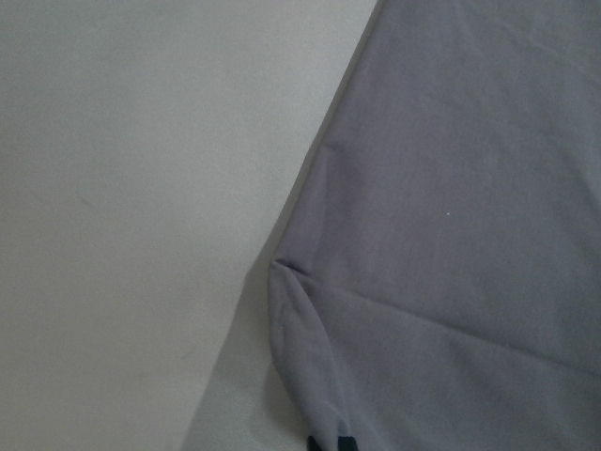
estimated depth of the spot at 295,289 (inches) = 7.6
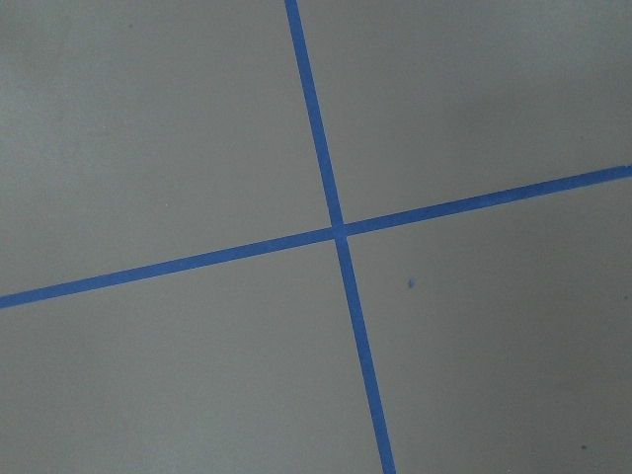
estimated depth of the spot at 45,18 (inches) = 15.6
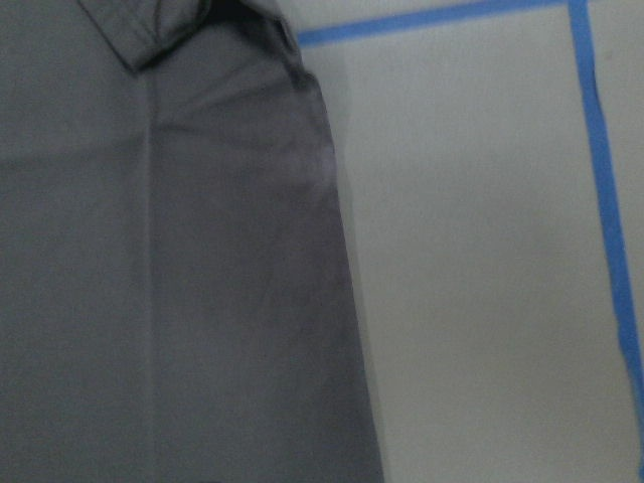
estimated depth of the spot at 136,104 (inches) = 10.8
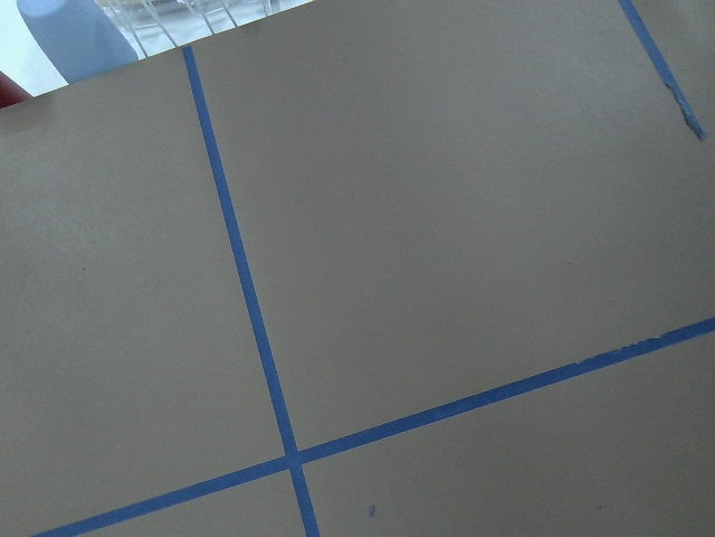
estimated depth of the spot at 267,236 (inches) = 17.9
